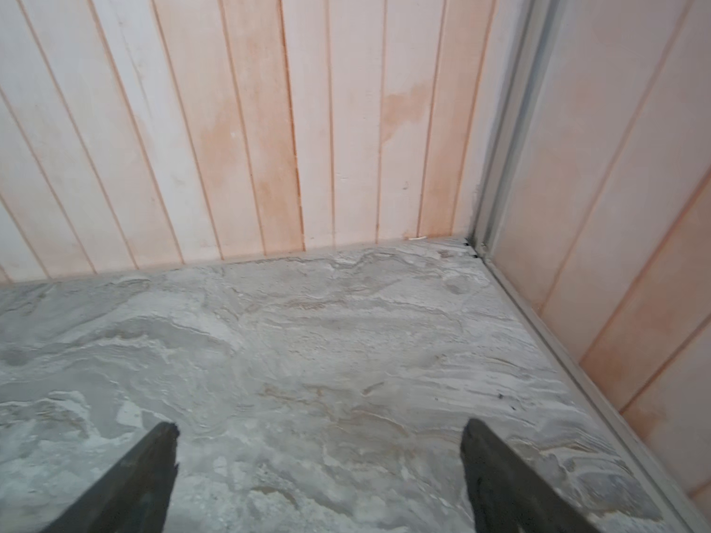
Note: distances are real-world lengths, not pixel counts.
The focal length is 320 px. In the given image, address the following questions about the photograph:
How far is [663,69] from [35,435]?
627mm

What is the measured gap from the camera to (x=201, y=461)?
0.255 meters

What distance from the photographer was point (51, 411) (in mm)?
279

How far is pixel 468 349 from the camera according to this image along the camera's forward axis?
350mm

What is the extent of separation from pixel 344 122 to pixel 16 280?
570 mm

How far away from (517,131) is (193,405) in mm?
484

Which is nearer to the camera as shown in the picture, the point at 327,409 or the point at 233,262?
the point at 327,409

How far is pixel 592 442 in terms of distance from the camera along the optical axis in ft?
0.935

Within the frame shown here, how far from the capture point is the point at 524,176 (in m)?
0.451

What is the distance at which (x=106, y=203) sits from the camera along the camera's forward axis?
1.345 feet

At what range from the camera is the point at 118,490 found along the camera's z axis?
0.062 m

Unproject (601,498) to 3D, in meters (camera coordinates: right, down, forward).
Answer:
(0.173, 0.155, 0.255)

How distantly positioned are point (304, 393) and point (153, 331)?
206mm

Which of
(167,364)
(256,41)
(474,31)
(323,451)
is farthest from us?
(474,31)

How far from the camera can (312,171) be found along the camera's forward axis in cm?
44.4

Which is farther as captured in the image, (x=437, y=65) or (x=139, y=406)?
(x=437, y=65)

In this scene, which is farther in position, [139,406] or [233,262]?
[233,262]

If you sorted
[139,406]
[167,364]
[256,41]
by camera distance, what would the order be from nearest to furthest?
[139,406]
[167,364]
[256,41]

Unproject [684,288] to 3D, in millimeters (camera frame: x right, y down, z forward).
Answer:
(263, 16, 296)

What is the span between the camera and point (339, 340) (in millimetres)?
355

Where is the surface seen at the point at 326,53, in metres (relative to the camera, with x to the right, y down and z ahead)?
(-0.037, -0.241, 0.374)

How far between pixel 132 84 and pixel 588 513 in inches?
22.72

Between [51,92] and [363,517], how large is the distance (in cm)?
53.5
